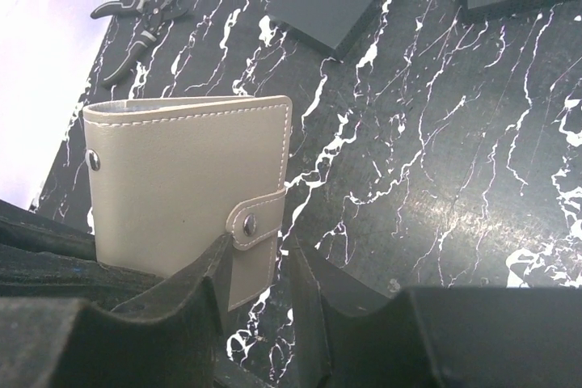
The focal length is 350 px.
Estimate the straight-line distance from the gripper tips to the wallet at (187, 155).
about 0.050 m
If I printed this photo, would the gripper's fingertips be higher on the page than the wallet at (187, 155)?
no
